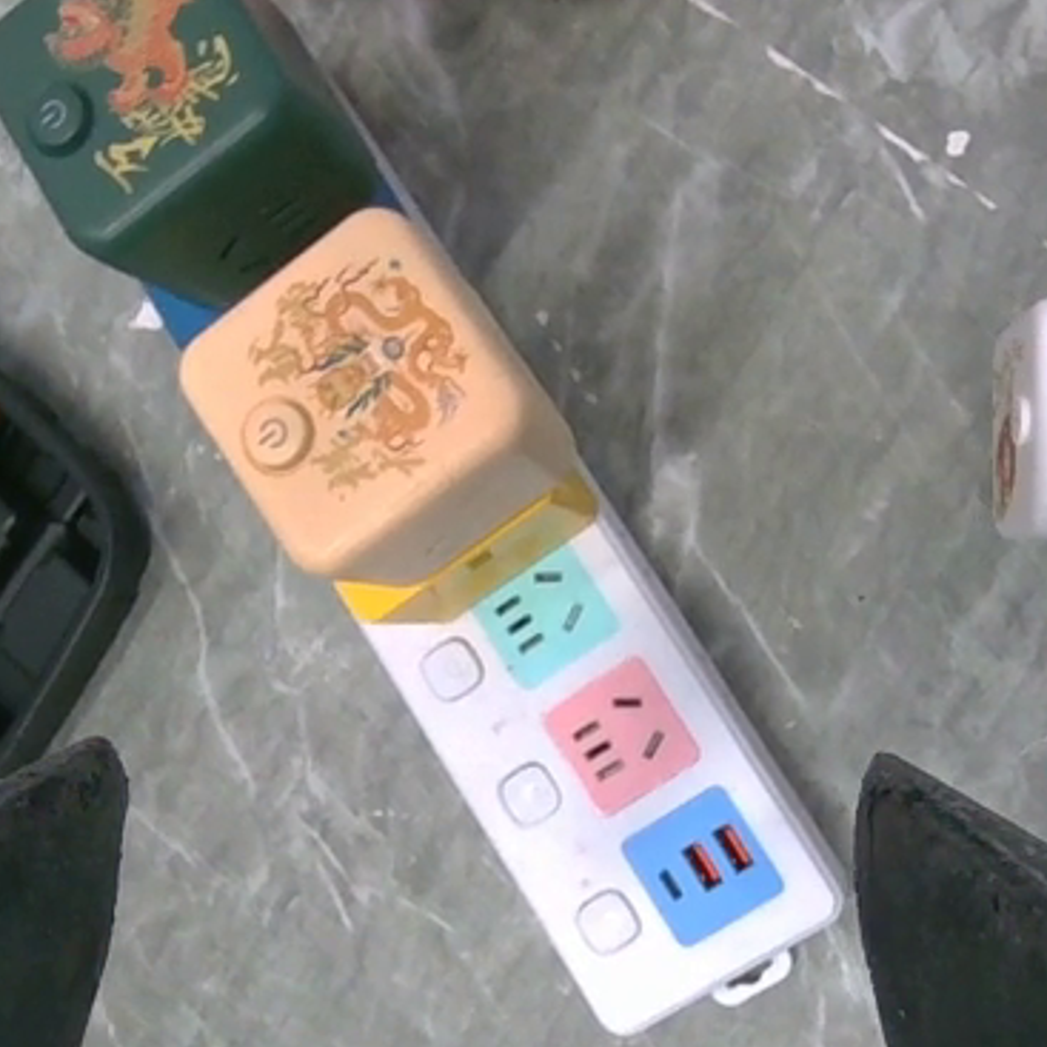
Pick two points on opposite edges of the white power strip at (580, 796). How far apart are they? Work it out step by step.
Actual size ≈ 7.9 cm
Edges: (494, 849), (731, 705)
Size in the image = √((731 − 494)² + (849 − 705)²) = 277 px
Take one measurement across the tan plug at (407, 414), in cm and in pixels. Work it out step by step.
Actual size ≈ 5.8 cm
Edges: (264, 515), (509, 343)
Size in the image = √((509 − 264)² + (515 − 343)²) = 299 px
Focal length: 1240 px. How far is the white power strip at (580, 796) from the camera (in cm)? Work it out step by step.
Distance = focal length × actual size / size in the image = 1240 × 7.9 / 277 = 35.4 cm
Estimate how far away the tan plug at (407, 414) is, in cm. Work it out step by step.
Distance = focal length × actual size / size in the image = 1240 × 5.8 / 299 = 24.1 cm
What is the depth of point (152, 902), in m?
0.418
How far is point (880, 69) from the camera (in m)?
0.351
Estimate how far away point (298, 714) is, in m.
0.402
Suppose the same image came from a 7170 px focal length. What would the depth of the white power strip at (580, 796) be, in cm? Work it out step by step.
Distance = focal length × actual size / size in the image = 7170 × 7.9 / 277 = 204.5 cm
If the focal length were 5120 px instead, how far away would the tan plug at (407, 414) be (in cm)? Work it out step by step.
Distance = focal length × actual size / size in the image = 5120 × 5.8 / 299 = 99.3 cm
